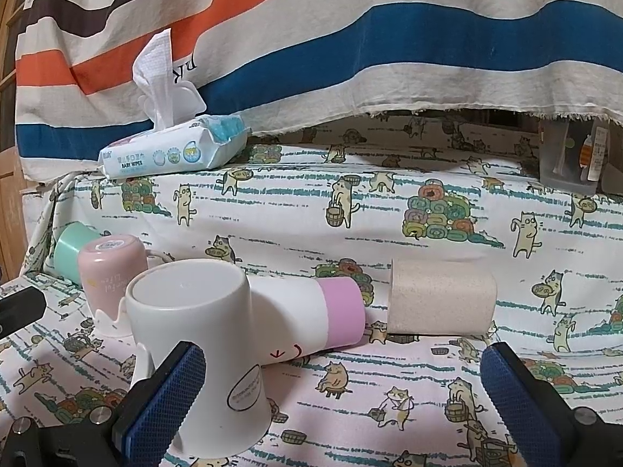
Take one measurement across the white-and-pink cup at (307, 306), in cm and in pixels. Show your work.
Physical span ≈ 6.4 cm
Edges: (304, 277), (312, 353)
Apparent span = √((312 − 304)² + (353 − 277)²) = 76 px
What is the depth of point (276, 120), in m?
0.42
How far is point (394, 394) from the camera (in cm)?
24.0
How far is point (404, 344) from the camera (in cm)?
30.3
